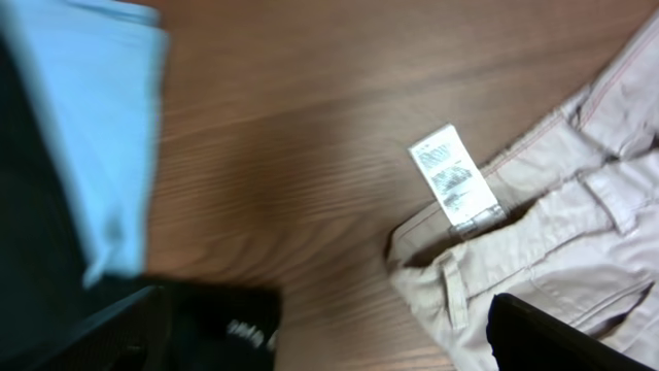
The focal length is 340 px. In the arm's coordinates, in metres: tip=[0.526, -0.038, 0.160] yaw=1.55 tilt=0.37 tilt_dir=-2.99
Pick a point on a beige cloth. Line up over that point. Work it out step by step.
Beige cloth: at (570, 259)
Where the gripper would land: (343, 208)
Offset right in the picture: about 0.177 m
Offset up in the picture: about -0.034 m
Picture right, in the arm's axes = (cos(yaw), sin(yaw)) = (cos(1.55), sin(1.55)) = (0.021, 1.000)
Picture up, in the arm's axes = (-sin(yaw), cos(yaw)) = (-1.000, 0.021)
Move = offset right * picture right + offset up * picture up = 0.177 * (0.021, 1.000) + (-0.034) * (-1.000, 0.021) = (0.038, 0.176) m
Target = tip + move = (0.526, -0.038) + (0.038, 0.176) = (0.564, 0.138) m
Length of the move = sqrt(0.038^2 + 0.176^2) = 0.180 m
Already lined up (within 0.02 m)? 0.180 >= 0.02, so no
